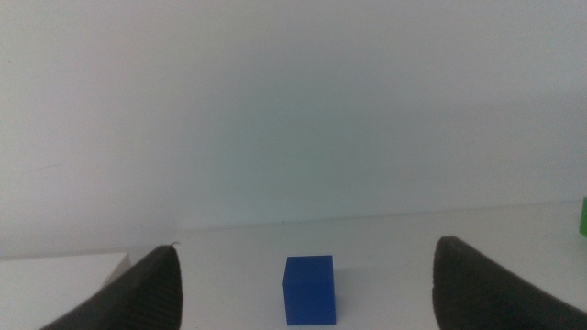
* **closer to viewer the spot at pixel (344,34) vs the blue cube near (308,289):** the blue cube near (308,289)
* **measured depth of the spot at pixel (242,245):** 61.0 centimeters
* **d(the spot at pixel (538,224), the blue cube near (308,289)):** 37.9 centimeters
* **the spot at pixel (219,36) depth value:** 57.3 centimeters
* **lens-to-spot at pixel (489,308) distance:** 8.8 centimeters
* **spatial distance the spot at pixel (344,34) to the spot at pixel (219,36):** 17.1 centimeters
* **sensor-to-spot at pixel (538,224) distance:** 59.1 centimeters
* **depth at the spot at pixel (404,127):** 61.4 centimeters
